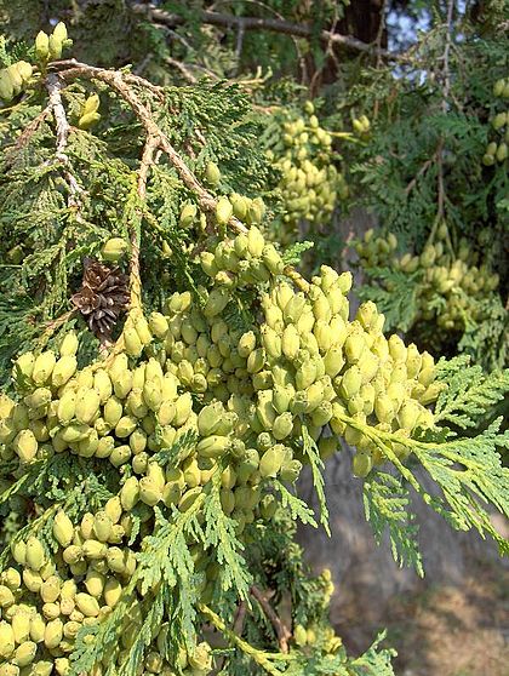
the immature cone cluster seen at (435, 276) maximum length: 6.8 cm
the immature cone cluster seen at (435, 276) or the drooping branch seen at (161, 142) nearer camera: the drooping branch
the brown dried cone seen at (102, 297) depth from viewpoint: 40.5 cm
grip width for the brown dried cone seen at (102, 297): 1.9 cm
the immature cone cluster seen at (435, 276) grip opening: 4.6 cm
